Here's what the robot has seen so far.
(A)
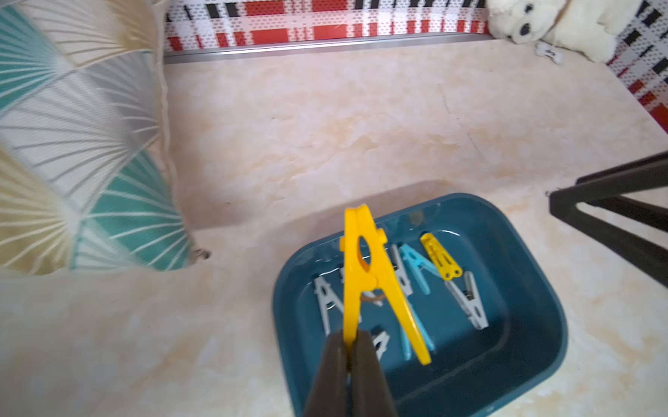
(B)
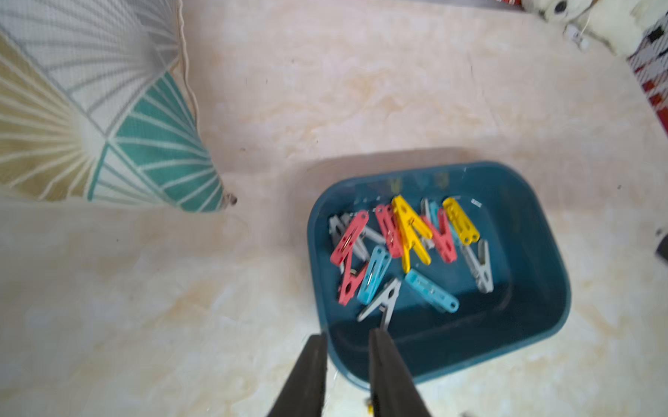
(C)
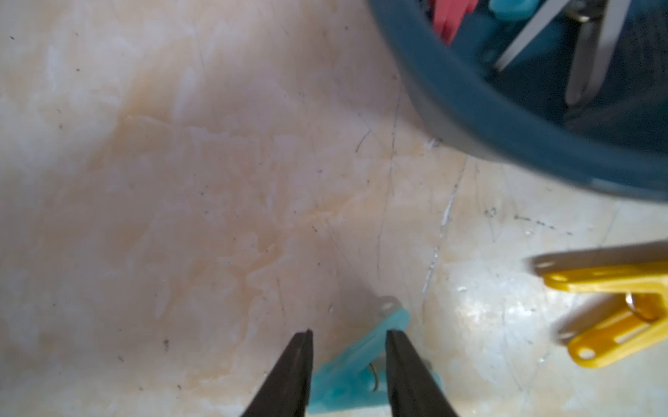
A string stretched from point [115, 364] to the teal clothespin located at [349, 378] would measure thirteen centimetres.
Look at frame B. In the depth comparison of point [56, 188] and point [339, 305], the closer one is point [56, 188].
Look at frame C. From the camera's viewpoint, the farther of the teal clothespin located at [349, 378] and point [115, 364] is point [115, 364].
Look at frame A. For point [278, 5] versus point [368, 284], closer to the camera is point [368, 284].
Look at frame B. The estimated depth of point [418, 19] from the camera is forty centimetres.
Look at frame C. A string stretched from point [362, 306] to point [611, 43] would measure twelve centimetres.
